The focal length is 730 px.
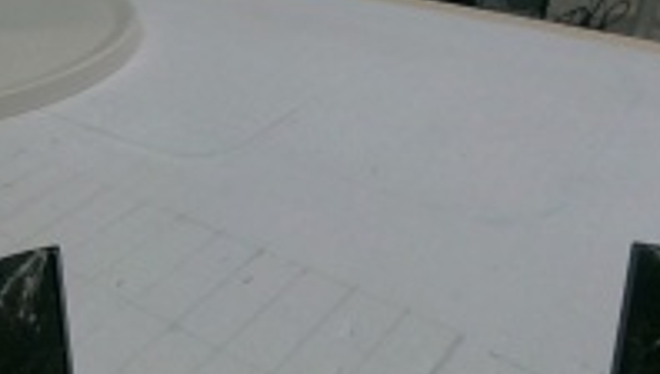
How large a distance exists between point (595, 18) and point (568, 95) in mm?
1965

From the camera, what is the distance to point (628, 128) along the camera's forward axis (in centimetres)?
34.2

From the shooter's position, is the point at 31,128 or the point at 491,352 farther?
the point at 31,128

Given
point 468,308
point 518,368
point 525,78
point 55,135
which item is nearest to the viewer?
point 518,368

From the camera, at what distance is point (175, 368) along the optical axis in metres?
0.210

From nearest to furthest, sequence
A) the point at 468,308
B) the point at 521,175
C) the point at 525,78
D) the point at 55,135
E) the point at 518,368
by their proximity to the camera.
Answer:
the point at 518,368 → the point at 468,308 → the point at 521,175 → the point at 55,135 → the point at 525,78

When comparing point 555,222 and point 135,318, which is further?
point 555,222

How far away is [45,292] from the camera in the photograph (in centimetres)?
8.8

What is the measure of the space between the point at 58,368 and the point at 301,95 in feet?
0.949

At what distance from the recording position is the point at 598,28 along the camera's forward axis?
211.6 centimetres

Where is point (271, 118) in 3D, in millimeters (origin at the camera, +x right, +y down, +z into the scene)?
(-28, -32, 349)

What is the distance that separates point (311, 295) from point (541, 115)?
0.168 m

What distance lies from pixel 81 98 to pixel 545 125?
22.7 cm

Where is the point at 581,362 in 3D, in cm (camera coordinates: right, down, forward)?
(7.4, 5.2, 21.7)

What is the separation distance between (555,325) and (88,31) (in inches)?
12.11

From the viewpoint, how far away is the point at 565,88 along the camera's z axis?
1.240ft

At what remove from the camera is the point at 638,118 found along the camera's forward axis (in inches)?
13.80

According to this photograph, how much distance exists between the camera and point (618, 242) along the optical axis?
268mm

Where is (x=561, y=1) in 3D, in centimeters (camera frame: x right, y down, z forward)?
(68.3, -54.5, 229.1)

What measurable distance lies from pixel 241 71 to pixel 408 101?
9.3 cm

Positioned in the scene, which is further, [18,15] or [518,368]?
[18,15]

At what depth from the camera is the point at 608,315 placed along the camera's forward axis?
0.771 feet

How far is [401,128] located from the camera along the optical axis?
341mm
